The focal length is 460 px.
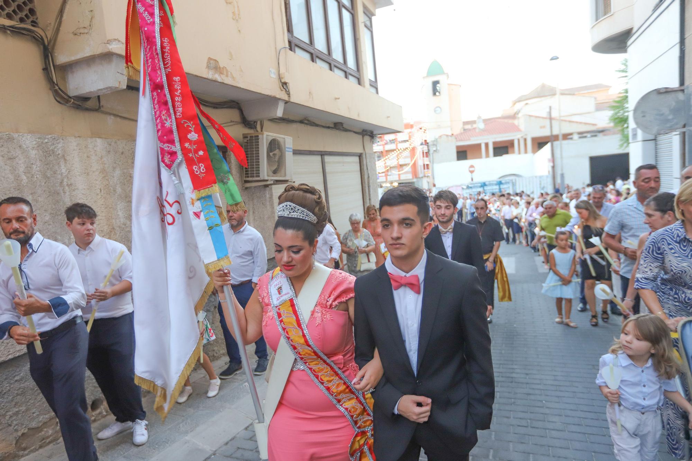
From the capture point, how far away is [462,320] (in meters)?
2.08

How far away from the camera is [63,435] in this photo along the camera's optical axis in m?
3.34

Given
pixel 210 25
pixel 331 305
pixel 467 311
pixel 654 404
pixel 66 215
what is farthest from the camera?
pixel 210 25

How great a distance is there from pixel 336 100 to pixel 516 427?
6746 millimetres

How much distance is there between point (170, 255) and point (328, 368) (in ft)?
3.69

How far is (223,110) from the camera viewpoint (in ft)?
21.8

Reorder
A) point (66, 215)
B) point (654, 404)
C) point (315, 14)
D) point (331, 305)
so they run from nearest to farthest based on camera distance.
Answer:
point (331, 305)
point (654, 404)
point (66, 215)
point (315, 14)

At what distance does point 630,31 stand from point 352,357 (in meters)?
13.8

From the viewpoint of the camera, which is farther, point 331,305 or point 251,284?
point 251,284

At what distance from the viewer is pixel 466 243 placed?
5.30 metres

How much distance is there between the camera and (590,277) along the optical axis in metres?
6.89

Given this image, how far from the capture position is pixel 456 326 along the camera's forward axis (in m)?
2.08

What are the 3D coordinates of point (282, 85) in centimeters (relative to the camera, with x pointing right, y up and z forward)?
(-94, 215, 685)

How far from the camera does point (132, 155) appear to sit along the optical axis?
506 centimetres

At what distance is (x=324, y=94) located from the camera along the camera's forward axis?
8500 mm

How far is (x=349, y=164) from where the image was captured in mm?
11805

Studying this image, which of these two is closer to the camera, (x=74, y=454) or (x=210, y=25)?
(x=74, y=454)

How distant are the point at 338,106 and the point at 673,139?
270 inches

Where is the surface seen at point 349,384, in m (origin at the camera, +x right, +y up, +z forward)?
(0.02, -0.82, 2.46)

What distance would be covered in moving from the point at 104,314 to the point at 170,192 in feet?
6.52

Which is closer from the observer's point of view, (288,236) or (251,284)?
(288,236)

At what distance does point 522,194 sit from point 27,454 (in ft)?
72.9

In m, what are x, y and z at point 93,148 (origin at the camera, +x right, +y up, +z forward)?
(-2.52, 0.82, 4.62)
